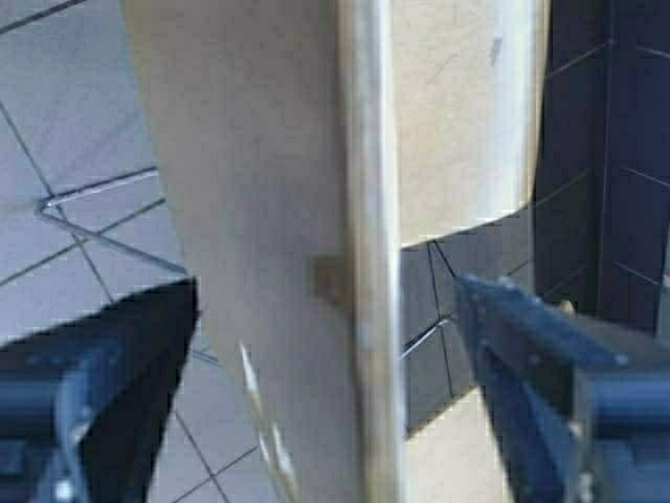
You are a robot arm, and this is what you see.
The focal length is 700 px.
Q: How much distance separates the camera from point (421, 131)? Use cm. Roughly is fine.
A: Somewhere near 63 cm.
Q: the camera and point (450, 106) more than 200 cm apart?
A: No.
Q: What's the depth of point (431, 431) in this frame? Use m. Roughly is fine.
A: The camera is 0.88 m from point (431, 431).
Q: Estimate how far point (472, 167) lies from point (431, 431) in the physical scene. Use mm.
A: 366 mm or so.
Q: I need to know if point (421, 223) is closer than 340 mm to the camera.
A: No.
